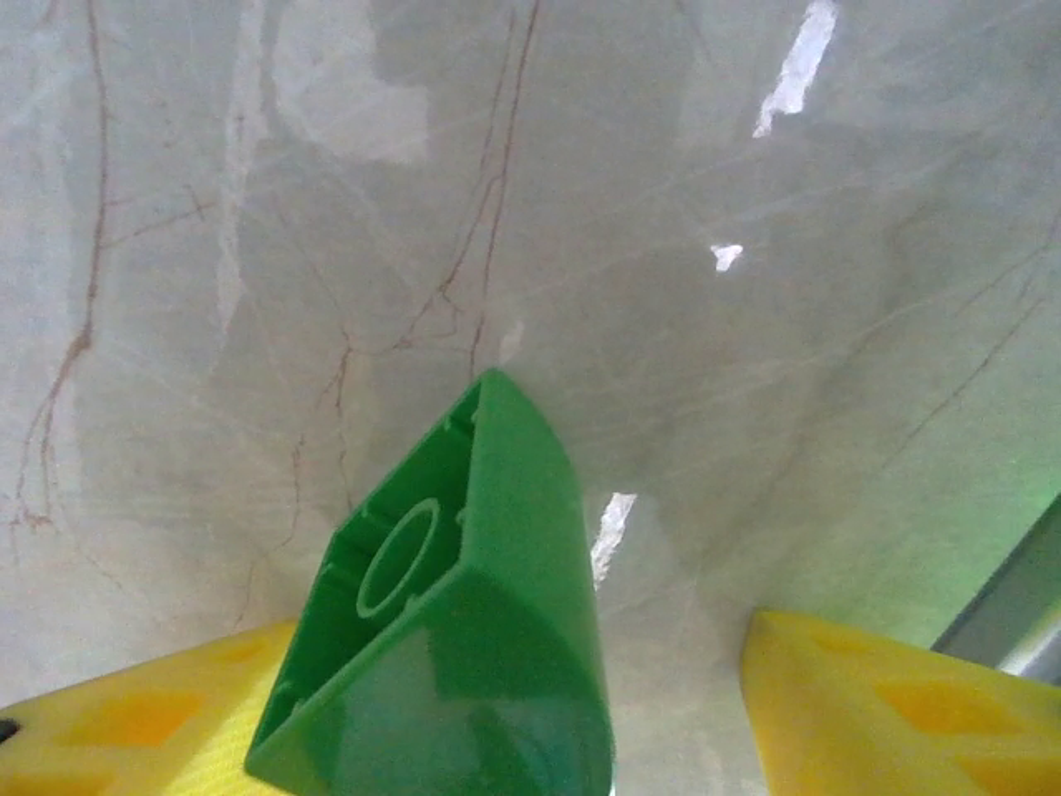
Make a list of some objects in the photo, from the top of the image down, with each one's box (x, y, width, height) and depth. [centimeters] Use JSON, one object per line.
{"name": "green plastic block", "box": [245, 371, 368, 425], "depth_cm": 5.2}
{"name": "grey metal bar", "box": [933, 496, 128, 189], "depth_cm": 8.8}

